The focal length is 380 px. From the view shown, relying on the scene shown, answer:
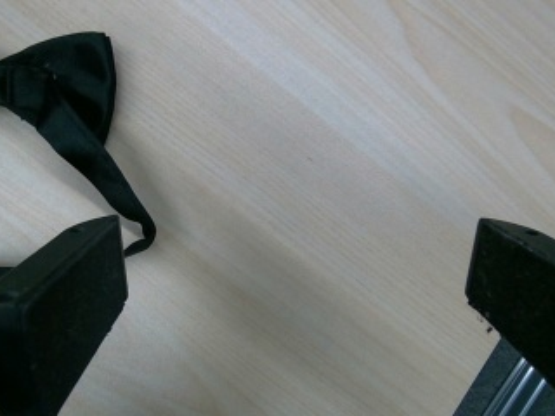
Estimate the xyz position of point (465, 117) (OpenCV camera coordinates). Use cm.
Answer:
(9.0, -4.4, 18.3)

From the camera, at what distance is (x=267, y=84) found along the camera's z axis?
168 mm

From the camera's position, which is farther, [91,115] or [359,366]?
[359,366]

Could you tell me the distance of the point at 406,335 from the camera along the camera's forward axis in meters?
0.17

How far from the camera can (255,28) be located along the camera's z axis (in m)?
0.17

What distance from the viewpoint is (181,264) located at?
0.16 metres

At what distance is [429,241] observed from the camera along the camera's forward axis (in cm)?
17.8

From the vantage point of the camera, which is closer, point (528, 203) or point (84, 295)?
point (84, 295)

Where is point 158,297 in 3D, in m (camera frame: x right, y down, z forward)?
(-0.050, 0.038, 0.158)

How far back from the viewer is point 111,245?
8.4 centimetres

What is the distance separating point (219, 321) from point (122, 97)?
0.342 ft

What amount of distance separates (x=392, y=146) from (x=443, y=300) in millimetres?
75

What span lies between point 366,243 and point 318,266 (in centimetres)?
2.5

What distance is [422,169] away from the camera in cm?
17.8

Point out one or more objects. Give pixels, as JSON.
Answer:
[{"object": "bow tie", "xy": [26, 73]}]

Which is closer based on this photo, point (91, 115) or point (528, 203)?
point (91, 115)

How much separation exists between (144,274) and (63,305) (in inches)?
3.71

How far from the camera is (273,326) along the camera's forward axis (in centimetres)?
16.5
